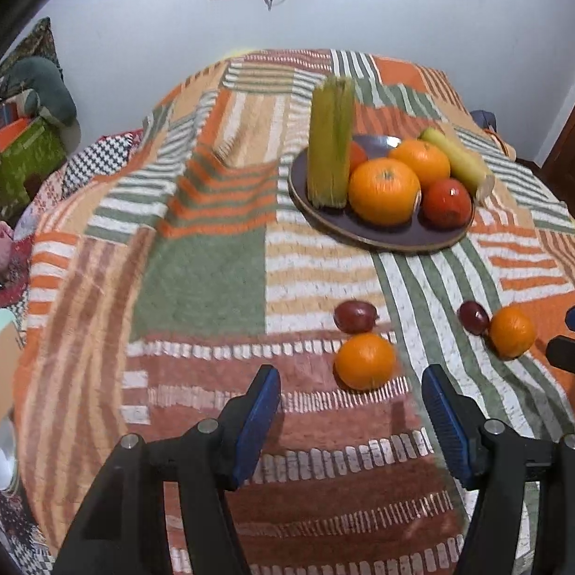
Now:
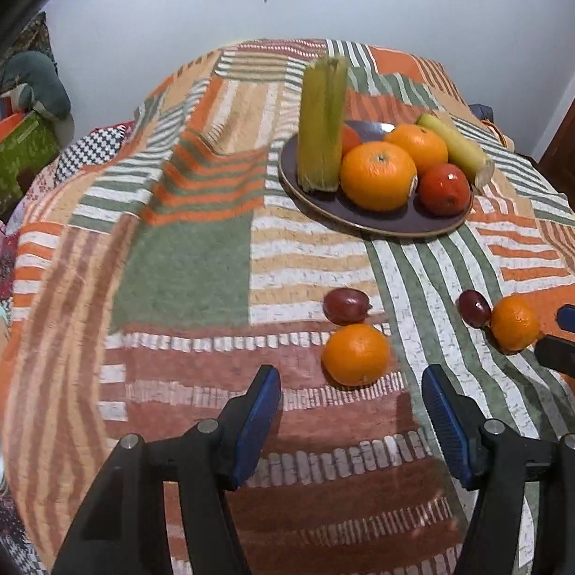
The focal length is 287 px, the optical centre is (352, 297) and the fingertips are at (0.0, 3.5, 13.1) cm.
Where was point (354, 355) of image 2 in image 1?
[363, 361]
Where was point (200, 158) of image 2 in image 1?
[212, 172]
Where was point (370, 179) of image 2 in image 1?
[377, 196]
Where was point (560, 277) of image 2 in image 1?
[558, 285]
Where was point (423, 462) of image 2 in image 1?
[427, 459]
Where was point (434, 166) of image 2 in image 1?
[437, 181]
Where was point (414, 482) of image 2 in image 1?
[419, 477]
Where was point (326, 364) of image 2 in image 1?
[338, 370]
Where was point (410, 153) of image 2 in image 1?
[414, 169]
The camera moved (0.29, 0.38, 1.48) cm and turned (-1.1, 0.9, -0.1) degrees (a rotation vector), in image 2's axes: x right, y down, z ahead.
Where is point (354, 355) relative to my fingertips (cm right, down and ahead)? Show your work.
In image 1: (363, 361)
Lens distortion: small
Corrected for the turn = (363, 361) rotated by (1.1, -0.9, 0.1) degrees = (358, 355)
Parallax in x = 358 - 354 = 4 px, too small to triangulate
Depth by eye ≈ 13.5 cm
Right of the camera = (x - centre x) × depth / focal length = (354 - 352) × 13.5 / 287 = 0.1 cm
Down from the camera = (y - centre y) × depth / focal length = (355 - 297) × 13.5 / 287 = 2.7 cm
Offset = (right, down, depth) - fingertips = (0.1, 2.7, 13.5) - (0.0, 3.5, 13.1) = (0.1, -0.8, 0.4) cm
Between the fingers? maybe
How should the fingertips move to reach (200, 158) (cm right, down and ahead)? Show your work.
In image 1: (212, 172)
Lens distortion: too large to triangulate
Depth by eye ≈ 24.0 cm
Right of the camera ≈ -15.6 cm
Down from the camera ≈ -14.2 cm
Offset = (right, down, depth) - fingertips = (-15.6, -14.2, 24.0) - (0.0, 3.5, 13.1) = (-15.6, -17.7, 10.9) cm
Between the fingers? no
